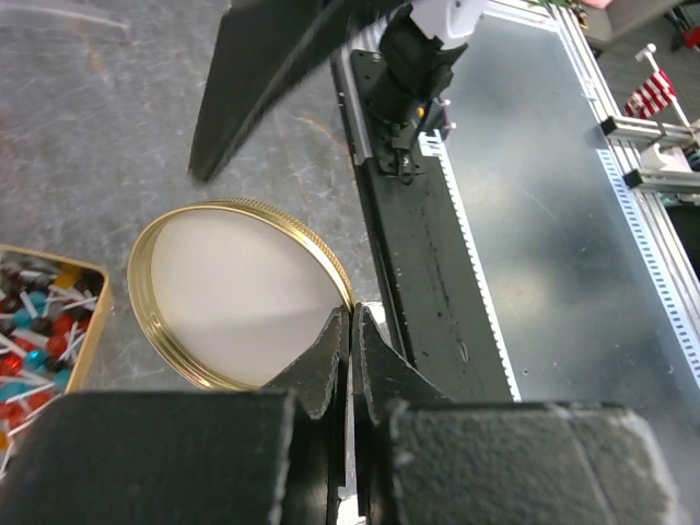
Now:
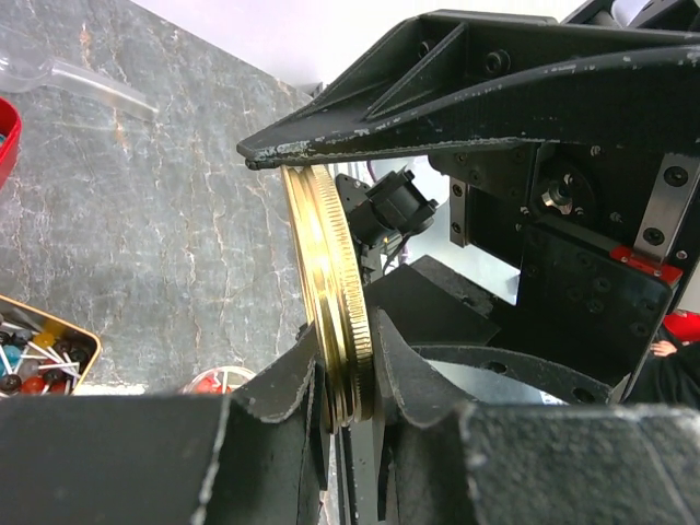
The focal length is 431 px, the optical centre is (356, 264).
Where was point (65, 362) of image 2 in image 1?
[86, 299]
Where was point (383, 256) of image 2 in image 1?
[422, 133]
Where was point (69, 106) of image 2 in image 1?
[37, 45]
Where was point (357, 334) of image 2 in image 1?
moved
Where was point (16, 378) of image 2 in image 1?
[46, 321]
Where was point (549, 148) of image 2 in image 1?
out of view
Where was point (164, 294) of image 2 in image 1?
hidden
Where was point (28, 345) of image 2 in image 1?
[51, 288]
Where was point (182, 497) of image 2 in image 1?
on the gripper
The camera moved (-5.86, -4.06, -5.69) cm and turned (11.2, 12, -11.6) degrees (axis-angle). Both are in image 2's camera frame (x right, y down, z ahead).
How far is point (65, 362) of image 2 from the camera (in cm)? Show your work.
Same point in image 1: (86, 299)
Lens distortion: small
With the camera's turn undone = (86, 299) rotated by (-11.2, -12, 11.6) degrees = (-82, 322)
Disparity in x = -82 - 65 = -147 px
Pixels from centre = -82 - 356 = -438 px
Depth = (focal length * move right - pixels from centre * move ahead) / disparity = (431 * (-5.86) - (-438) * (-5.69)) / (-147) = (-2525.66 - 2492.22) / (-147) = -5017.88 / (-147) = 34.1 cm
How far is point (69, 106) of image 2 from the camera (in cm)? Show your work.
Same point in image 1: (37, 45)
Lens distortion: small
With the camera's turn undone = (37, 45) rotated by (-11.2, -12, 11.6) degrees = (-35, 42)
Disparity in x = -35 - 69 = -104 px
Pixels from centre = -35 - 356 = -391 px
Depth = (focal length * move right - pixels from centre * move ahead) / disparity = (431 * (-5.86) - (-391) * (-5.69)) / (-104) = (-2525.66 - 2224.79) / (-104) = -4750.45 / (-104) = 45.7 cm
